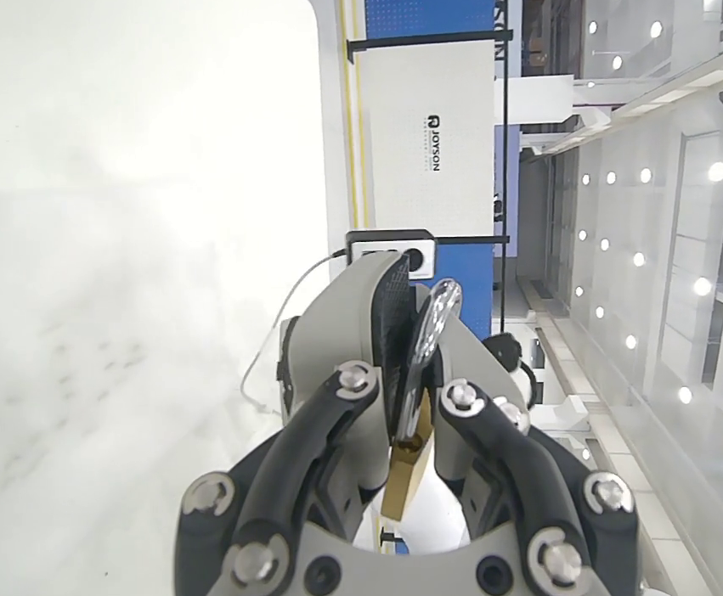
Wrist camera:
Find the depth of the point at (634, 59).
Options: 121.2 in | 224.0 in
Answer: 224.0 in
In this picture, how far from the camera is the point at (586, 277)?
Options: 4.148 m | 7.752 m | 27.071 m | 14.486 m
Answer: 7.752 m
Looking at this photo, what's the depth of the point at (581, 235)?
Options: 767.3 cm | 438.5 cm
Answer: 767.3 cm
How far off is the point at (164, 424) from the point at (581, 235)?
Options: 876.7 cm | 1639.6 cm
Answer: 876.7 cm
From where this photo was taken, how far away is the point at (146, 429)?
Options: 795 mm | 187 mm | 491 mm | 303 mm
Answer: 303 mm
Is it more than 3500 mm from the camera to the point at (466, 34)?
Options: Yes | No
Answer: No
